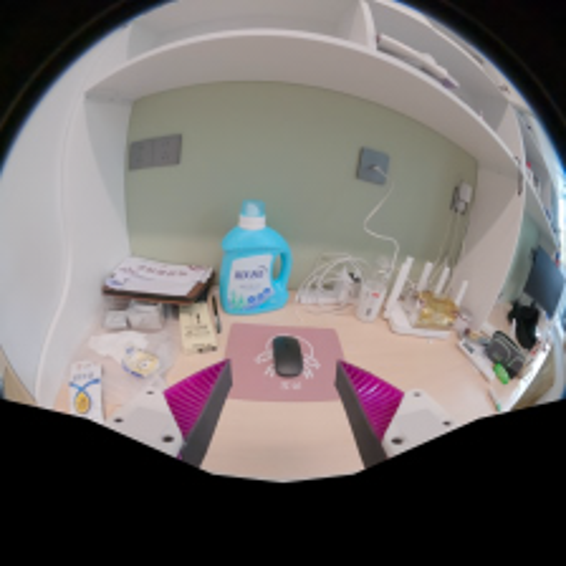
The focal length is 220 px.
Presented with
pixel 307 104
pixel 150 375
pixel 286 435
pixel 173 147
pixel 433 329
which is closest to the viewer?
pixel 286 435

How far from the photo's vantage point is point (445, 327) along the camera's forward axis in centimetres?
51.2

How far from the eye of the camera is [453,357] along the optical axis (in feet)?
1.525

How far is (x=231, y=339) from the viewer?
1.575 ft

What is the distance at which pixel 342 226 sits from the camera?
1.940 ft

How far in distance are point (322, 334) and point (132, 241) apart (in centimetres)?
62.7

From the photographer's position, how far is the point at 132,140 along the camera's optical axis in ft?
1.336

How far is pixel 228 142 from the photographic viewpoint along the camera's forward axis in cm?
46.0

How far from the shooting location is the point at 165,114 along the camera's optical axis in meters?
0.388

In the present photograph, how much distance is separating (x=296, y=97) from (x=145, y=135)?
418 mm

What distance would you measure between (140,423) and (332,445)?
33.6 cm

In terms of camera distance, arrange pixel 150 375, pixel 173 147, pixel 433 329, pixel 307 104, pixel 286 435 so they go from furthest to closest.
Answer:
1. pixel 433 329
2. pixel 173 147
3. pixel 307 104
4. pixel 150 375
5. pixel 286 435

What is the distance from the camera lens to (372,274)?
541 mm

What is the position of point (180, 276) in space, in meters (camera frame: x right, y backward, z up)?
(-0.276, -0.551, 0.015)

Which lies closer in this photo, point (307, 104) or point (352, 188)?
point (307, 104)

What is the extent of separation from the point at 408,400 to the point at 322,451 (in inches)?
11.20

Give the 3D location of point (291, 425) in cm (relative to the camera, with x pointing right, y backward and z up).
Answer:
(1.4, -31.8, -24.4)

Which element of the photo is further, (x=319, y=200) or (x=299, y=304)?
(x=299, y=304)

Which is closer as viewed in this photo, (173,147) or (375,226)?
(173,147)

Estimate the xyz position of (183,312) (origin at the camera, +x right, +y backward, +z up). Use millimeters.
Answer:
(-238, -486, -71)

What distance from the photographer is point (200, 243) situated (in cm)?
59.6

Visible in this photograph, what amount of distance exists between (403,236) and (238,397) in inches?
24.82

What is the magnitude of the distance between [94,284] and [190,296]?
29.1 cm
